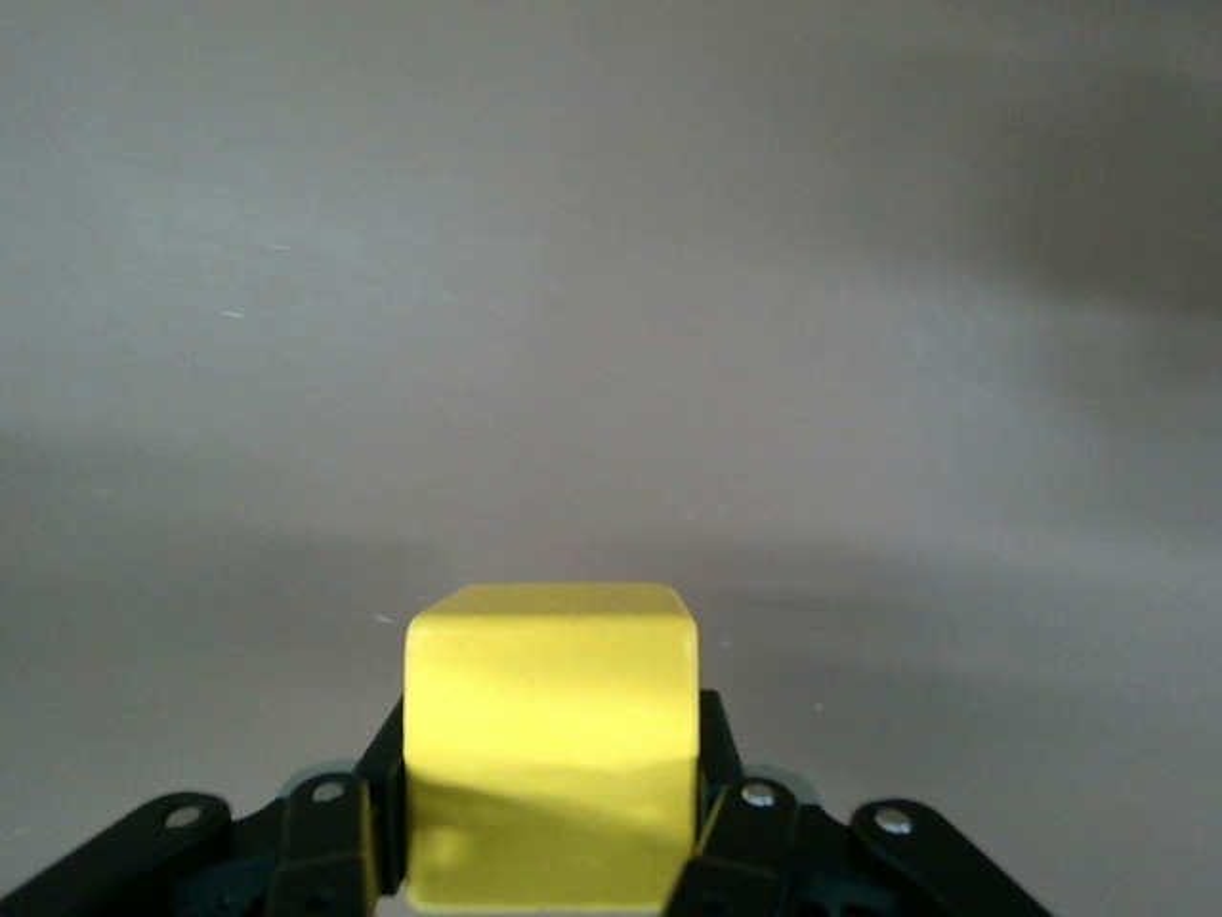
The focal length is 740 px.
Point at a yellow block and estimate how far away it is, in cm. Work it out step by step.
Location: (554, 702)
Opposite edges: (405, 746), (697, 746)
Span in the image = 697 - 405 = 292 px
True span ≈ 4.7 cm
Distance from the camera = focal length · true span / span in the image = 740 · 4.7 / 292 = 11.9 cm
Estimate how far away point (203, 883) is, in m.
0.102
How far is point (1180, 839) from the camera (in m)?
0.340
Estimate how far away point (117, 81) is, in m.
0.299
